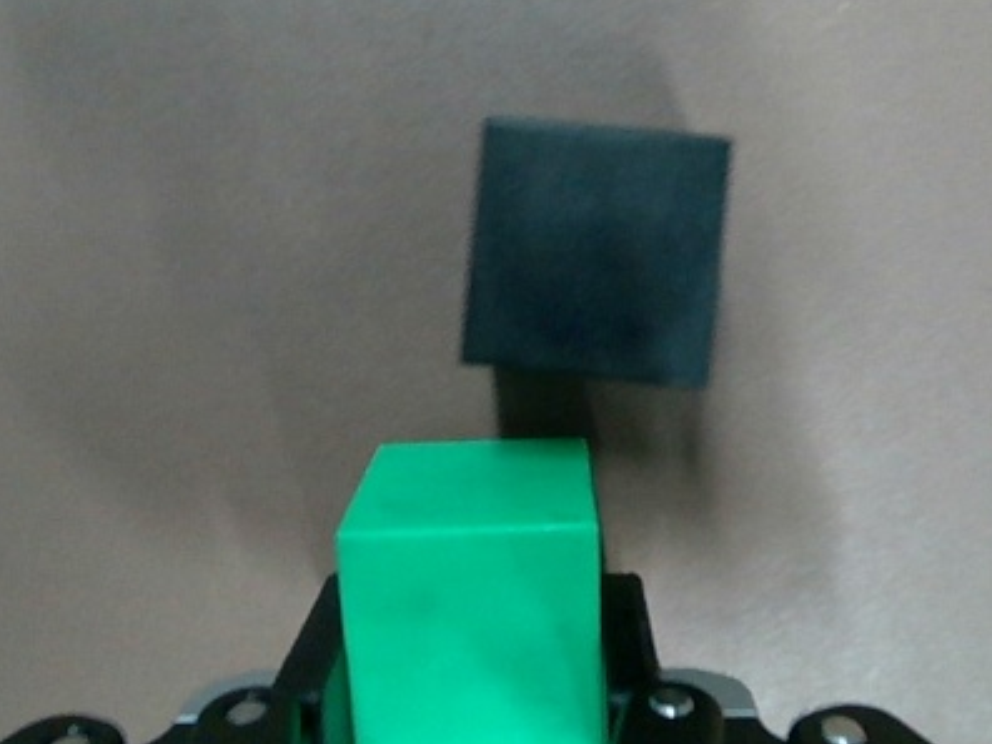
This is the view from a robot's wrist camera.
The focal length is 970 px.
For my lab report, what is the width of the small matte black cube located at (599, 219), in mm? Roughly is fine.
33mm
